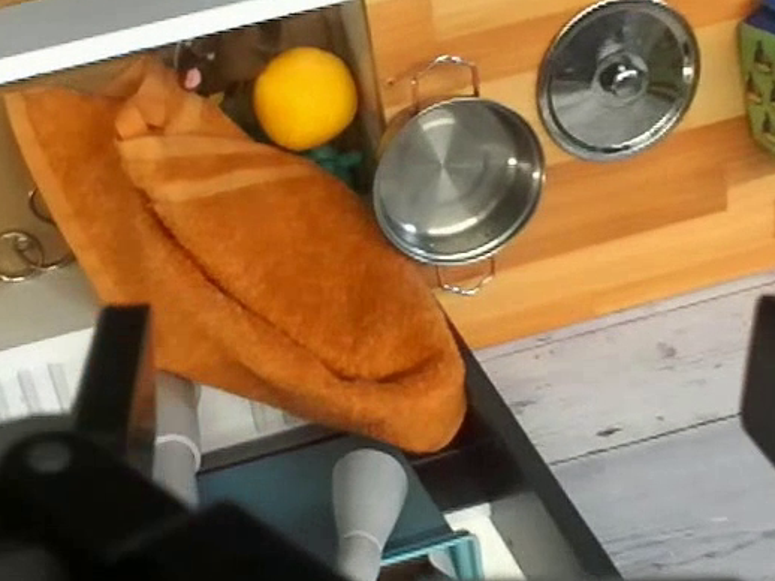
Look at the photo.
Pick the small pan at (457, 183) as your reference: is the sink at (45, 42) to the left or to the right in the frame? left
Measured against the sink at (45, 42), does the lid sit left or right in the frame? right
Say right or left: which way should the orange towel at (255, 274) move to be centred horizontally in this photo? right
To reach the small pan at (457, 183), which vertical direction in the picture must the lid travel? down
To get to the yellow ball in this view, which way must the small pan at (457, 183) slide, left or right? left
